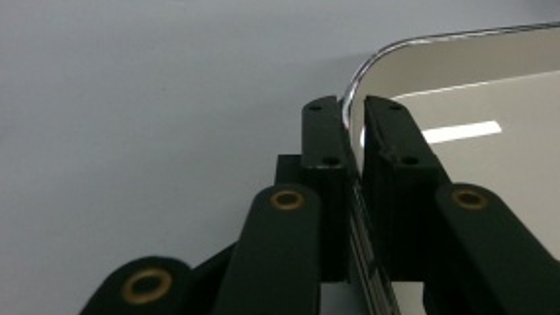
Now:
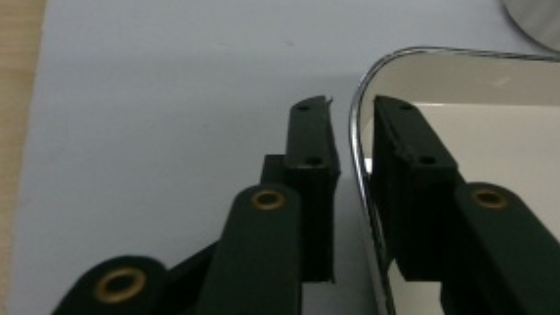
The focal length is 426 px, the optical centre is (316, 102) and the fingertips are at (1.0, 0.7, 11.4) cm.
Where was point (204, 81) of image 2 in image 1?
[164, 43]
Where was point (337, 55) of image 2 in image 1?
[311, 3]
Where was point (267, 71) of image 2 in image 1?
[233, 26]
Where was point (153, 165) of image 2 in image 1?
[114, 138]
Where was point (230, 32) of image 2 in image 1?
out of view
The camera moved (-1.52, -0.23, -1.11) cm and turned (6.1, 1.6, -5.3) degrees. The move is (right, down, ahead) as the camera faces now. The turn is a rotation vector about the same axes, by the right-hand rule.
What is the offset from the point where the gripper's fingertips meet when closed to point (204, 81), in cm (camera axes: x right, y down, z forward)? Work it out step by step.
Match in image 1: (164, 43)
Lens distortion: small
Without the rotation = (164, 43) rotated by (-6.1, -1.6, 5.3) degrees = (156, 74)
Shift in x = 156 − 204 = -48 px
Pixels from centre = 156 − 316 = -160 px
Depth = (focal length × move right − pixels from centre × move ahead) ÷ shift = (426 × (-1.52) − (-160) × (-1.11)) ÷ (-48) = (-647.52 − 177.6) ÷ (-48) = -825.12 ÷ (-48) = 17.2 cm
Right of the camera = (x − centre x) × depth ÷ focal length = (204 − 316) × 17.2 ÷ 426 = -4.5 cm
Down from the camera = (y − centre y) × depth ÷ focal length = (81 − 102) × 17.2 ÷ 426 = -0.8 cm
Offset = (right, down, depth) − fingertips = (-4.5, -0.8, 17.2) − (1.0, 0.7, 11.4) = (-5.5, -1.5, 5.8) cm
Between the fingers? no
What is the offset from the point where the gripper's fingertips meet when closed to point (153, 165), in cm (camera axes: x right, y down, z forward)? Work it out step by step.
Match in image 1: (114, 138)
Lens distortion: small
Without the rotation = (114, 138) rotated by (-6.1, -1.6, 5.3) degrees = (92, 165)
Shift in x = 92 − 153 = -61 px
Pixels from centre = 92 − 316 = -224 px
Depth = (focal length × move right − pixels from centre × move ahead) ÷ shift = (426 × (-1.52) − (-224) × (-1.11)) ÷ (-61) = (-647.52 − 248.64) ÷ (-61) = -896.16 ÷ (-61) = 14.7 cm
Right of the camera = (x − centre x) × depth ÷ focal length = (153 − 316) × 14.7 ÷ 426 = -5.6 cm
Down from the camera = (y − centre y) × depth ÷ focal length = (165 − 102) × 14.7 ÷ 426 = 2.2 cm
Offset = (right, down, depth) − fingertips = (-5.6, 2.2, 14.7) − (1.0, 0.7, 11.4) = (-6.6, 1.5, 3.3) cm
Between the fingers? no
